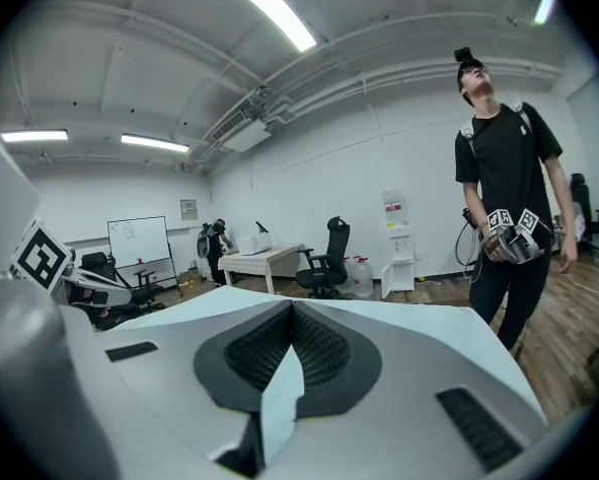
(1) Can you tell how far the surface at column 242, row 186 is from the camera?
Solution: roughly 321.3 cm
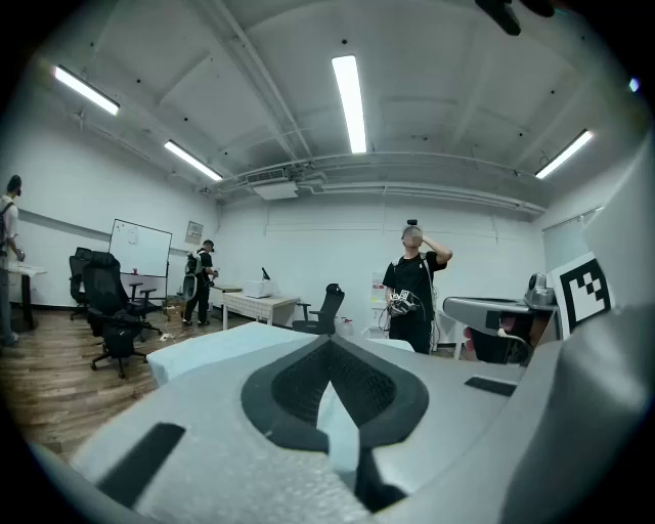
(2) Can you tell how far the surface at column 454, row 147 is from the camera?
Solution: roughly 205.3 cm
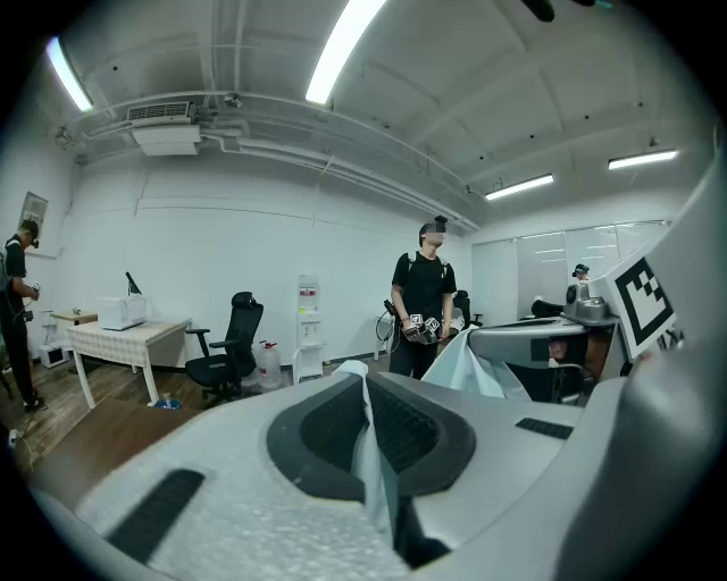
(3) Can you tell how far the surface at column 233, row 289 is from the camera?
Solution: roughly 179.7 cm
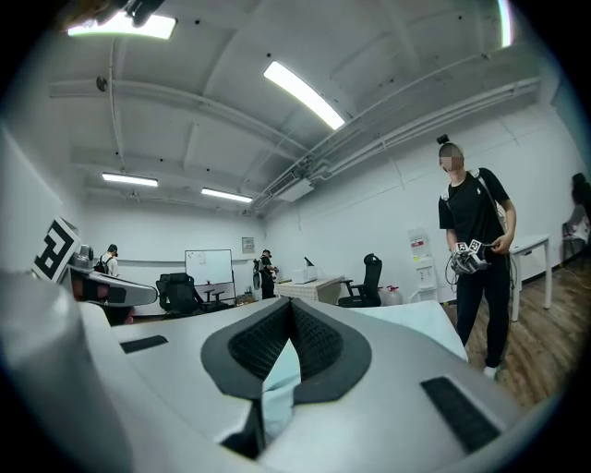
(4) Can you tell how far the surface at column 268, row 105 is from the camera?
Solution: roughly 178.3 cm
